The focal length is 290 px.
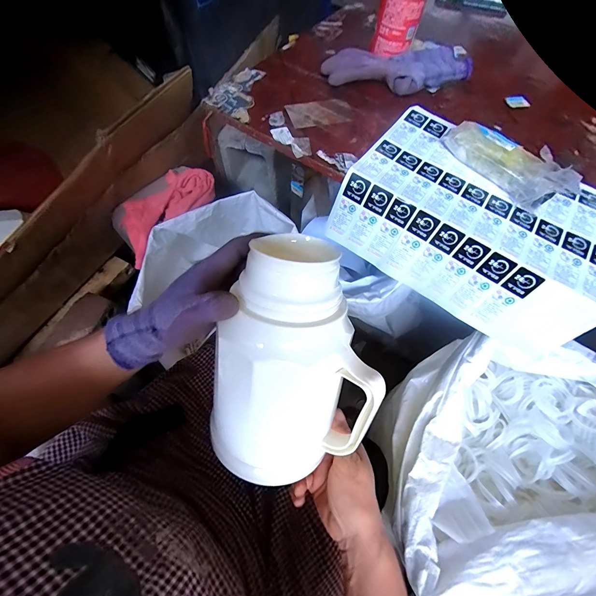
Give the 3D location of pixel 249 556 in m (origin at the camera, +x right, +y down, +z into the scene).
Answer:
(-0.057, 0.308, 0.347)

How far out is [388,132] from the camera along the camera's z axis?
37.8 centimetres

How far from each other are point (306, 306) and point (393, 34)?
1.372 feet

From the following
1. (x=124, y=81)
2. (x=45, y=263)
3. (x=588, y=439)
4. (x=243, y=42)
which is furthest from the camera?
(x=243, y=42)

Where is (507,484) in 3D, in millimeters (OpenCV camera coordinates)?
(299, 266, 414)

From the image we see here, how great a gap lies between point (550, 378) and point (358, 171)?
442 millimetres

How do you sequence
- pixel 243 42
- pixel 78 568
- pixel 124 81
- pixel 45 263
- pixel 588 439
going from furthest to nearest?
pixel 243 42
pixel 124 81
pixel 45 263
pixel 588 439
pixel 78 568

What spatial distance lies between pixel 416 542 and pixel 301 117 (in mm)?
552

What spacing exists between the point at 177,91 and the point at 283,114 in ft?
0.927

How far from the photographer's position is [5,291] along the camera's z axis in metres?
0.458

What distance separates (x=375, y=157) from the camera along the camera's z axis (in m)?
0.356

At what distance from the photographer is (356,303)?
60.6 centimetres

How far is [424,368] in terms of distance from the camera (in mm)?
484

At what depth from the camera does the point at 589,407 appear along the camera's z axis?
0.425 m

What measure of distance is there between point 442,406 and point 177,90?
69.0 centimetres

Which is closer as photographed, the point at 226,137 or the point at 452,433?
the point at 452,433

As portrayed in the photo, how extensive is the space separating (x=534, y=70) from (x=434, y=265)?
0.568 metres

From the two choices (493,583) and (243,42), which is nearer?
(493,583)

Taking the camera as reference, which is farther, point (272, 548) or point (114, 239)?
point (114, 239)

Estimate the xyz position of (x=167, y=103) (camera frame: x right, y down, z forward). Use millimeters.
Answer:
(-238, -355, 529)

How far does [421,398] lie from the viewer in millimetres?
442

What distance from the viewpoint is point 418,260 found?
1.183 ft

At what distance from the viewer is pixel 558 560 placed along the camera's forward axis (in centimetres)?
33.3
